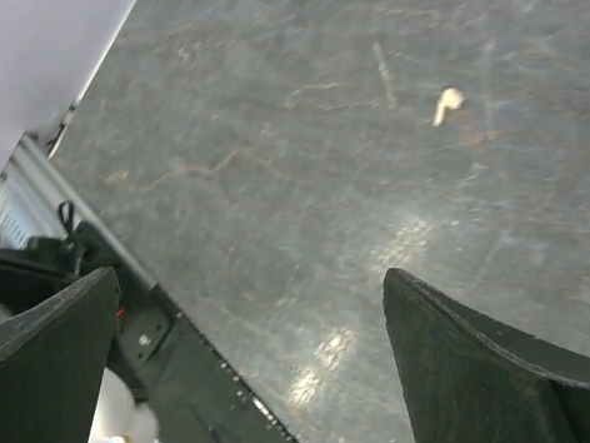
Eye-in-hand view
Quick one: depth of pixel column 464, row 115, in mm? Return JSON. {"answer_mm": 414}
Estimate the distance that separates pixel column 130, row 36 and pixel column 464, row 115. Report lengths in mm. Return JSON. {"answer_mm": 442}
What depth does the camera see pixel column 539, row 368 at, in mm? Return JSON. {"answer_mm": 78}
